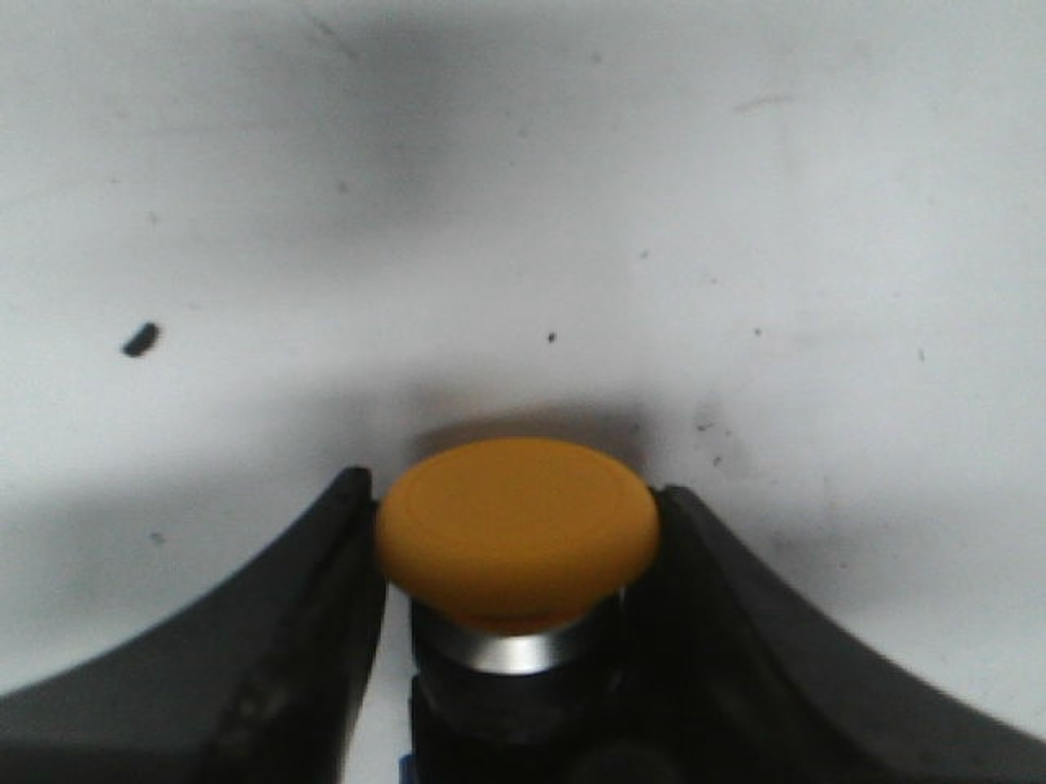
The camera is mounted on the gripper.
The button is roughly 3.7cm across.
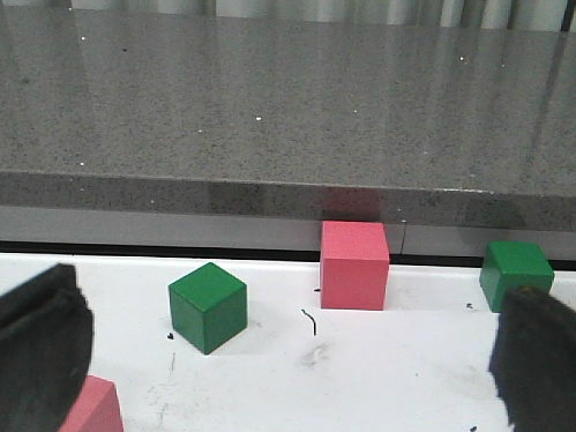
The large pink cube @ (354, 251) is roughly 6.0cm across.
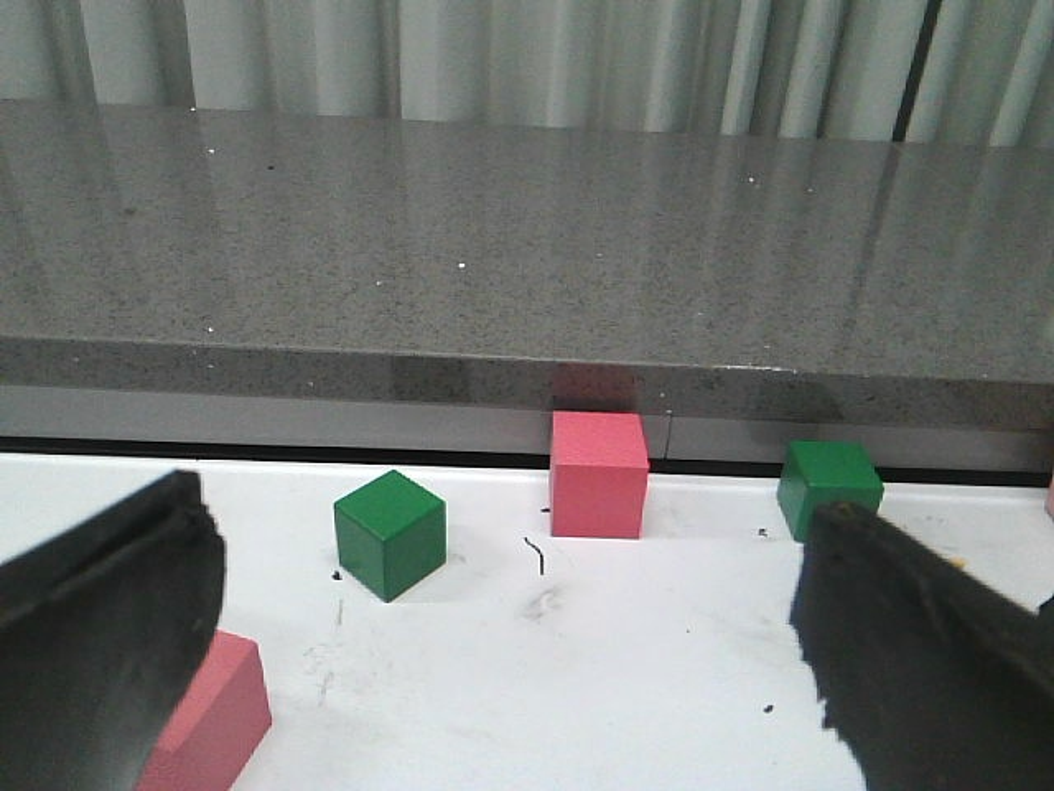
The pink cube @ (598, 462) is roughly 6.0cm across.
